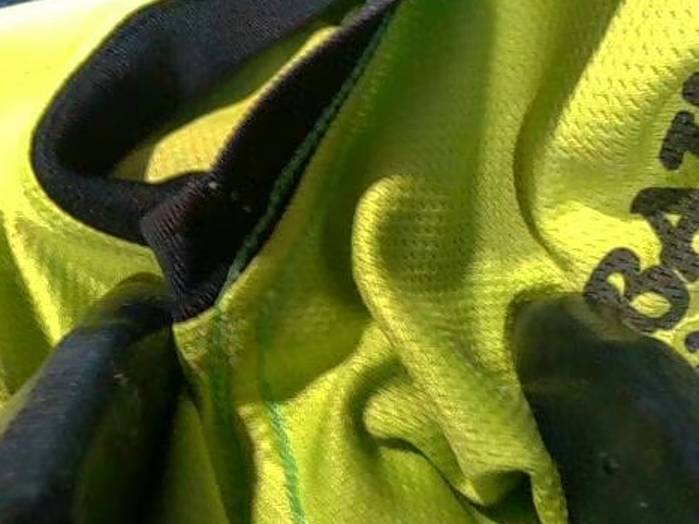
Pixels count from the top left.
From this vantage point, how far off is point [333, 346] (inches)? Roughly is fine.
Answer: 4 in
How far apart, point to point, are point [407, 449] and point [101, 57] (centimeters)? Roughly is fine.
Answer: 7 cm
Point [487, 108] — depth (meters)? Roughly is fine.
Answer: 0.09 m
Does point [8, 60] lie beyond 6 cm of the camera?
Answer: Yes
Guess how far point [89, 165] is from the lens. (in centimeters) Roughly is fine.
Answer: 9 cm
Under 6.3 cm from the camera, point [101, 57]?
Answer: No
